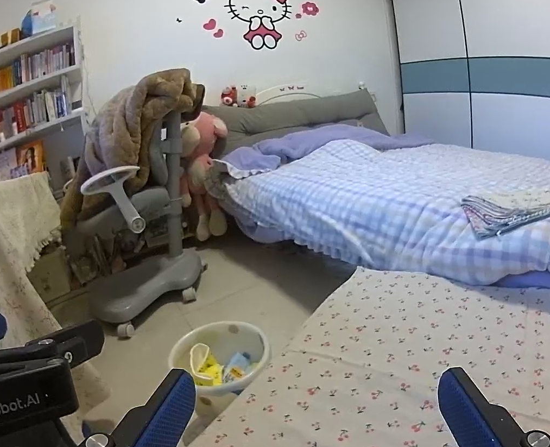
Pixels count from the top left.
**Question:** Would you say the spot at (58, 163) or the cloth near (397, 406) is farther from the camera?
**Answer:** I think the spot at (58, 163).

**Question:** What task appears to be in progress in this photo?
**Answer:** Possibly tidying a bedroom

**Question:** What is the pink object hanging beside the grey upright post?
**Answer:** It is a pink plush toy with long limbs.

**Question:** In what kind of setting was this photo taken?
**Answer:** The photo was taken in a bedroom with a tiled floor.

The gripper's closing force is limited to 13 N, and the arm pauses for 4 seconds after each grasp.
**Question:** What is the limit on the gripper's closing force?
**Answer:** The gripper's closing force is limited to 13 N.

**Question:** Estimate the distance between the camera and the spot at (434, 400). [millimetres]
**Answer:** 347 mm, roughly.

